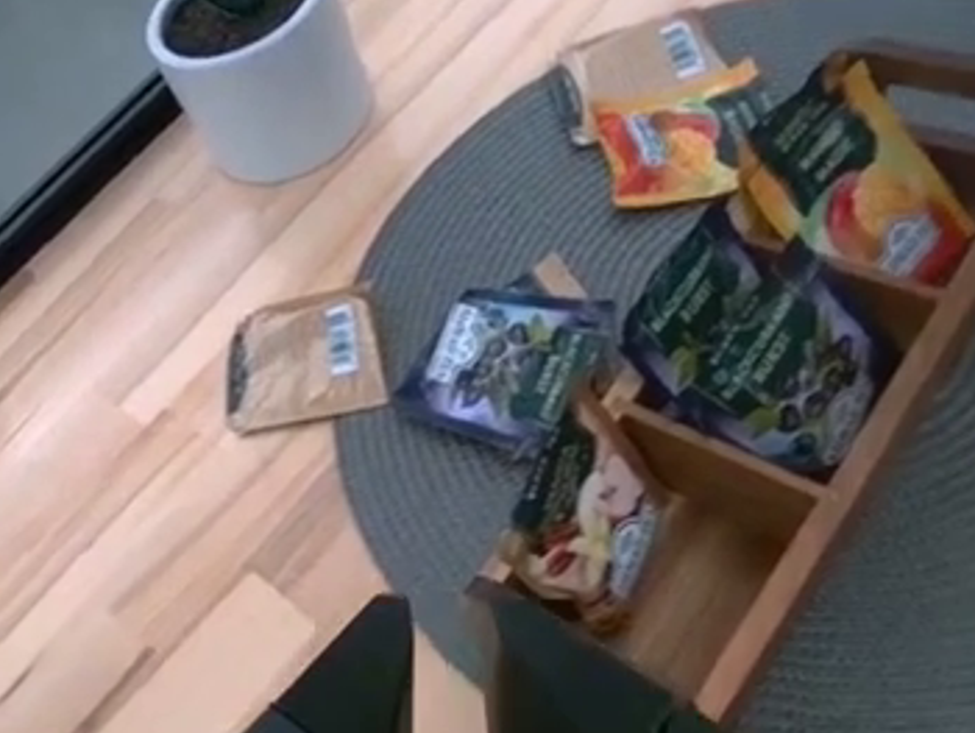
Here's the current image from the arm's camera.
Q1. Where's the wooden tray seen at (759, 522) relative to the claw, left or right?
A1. right

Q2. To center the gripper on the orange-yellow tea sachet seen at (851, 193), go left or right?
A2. right

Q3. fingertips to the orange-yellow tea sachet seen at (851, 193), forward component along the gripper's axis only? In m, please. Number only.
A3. 0.224

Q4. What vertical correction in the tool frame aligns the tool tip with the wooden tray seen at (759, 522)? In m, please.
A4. down 0.054

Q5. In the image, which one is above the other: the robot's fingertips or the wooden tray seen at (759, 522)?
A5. the wooden tray seen at (759, 522)

